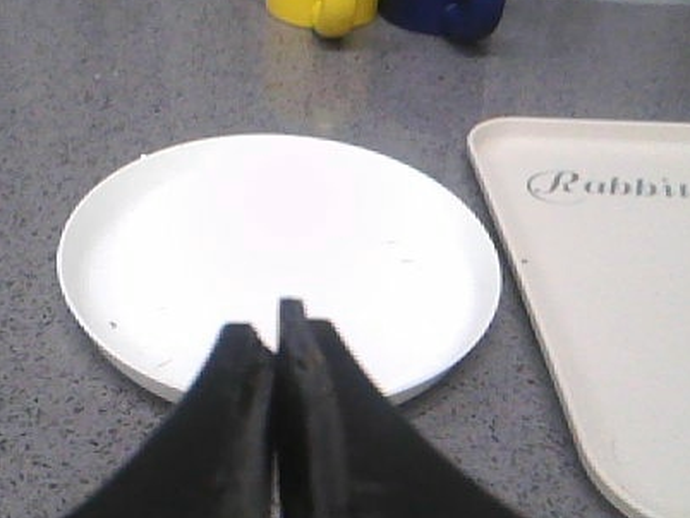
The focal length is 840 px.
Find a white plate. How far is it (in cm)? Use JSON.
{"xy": [189, 244], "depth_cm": 39.0}
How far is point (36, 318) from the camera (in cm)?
34.5
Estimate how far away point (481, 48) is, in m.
0.596
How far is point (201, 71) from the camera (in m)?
0.548
